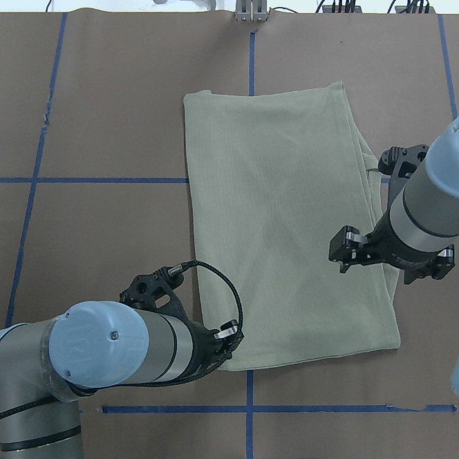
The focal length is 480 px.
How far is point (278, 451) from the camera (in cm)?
73.7
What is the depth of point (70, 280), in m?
0.826
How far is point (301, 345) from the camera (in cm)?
78.2
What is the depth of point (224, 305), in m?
0.771
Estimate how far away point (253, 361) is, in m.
0.740
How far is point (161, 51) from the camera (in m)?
1.002
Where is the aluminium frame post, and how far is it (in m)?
(251, 5), 0.991 m
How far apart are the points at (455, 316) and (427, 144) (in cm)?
33.5
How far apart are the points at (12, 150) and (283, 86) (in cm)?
53.9
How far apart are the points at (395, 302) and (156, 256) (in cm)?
42.0
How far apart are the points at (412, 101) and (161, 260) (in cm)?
58.5
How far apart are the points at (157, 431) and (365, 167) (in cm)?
57.6
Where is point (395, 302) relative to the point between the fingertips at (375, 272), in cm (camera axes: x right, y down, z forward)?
6.7, 6.1, 13.7
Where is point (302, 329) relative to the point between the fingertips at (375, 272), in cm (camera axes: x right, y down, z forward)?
-9.4, 10.0, 10.2
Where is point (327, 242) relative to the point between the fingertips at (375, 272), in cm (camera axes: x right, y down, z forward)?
-4.5, -4.1, 17.1
